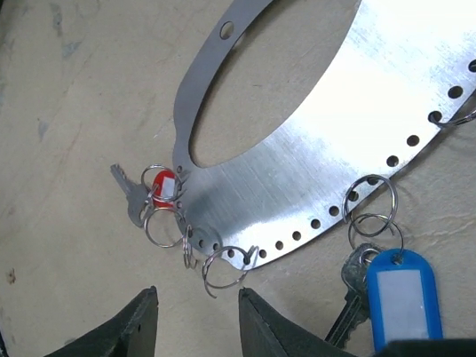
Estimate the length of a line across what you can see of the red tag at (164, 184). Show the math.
True size ≈ 2.1 cm
Endpoints: (164, 170), (164, 207)
Size in the image = 207 - 170 = 37 px
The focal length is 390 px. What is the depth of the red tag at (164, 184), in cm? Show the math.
Distance = focal length × true size / size in the image = 390 × 2.1 / 37 = 22.1 cm
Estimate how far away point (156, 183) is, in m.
0.23
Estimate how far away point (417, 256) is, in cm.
13.5
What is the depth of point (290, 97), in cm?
17.5
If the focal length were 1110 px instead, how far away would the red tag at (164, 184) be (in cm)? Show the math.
Distance = focal length × true size / size in the image = 1110 × 2.1 / 37 = 63.0 cm
